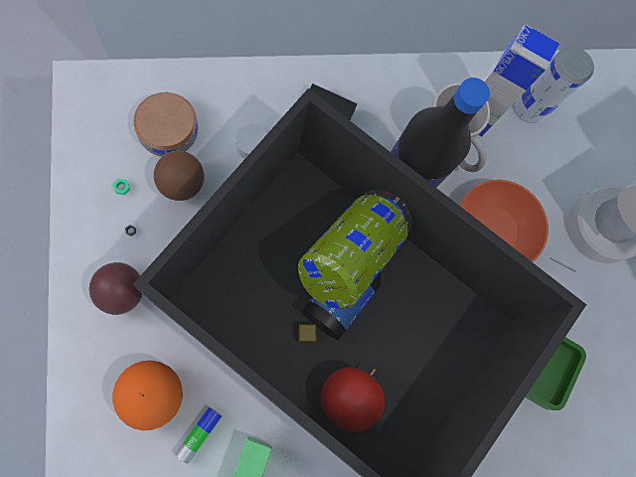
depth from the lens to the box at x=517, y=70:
76.2 cm
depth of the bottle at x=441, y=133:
67.1 cm
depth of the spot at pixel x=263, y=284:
84.2 cm
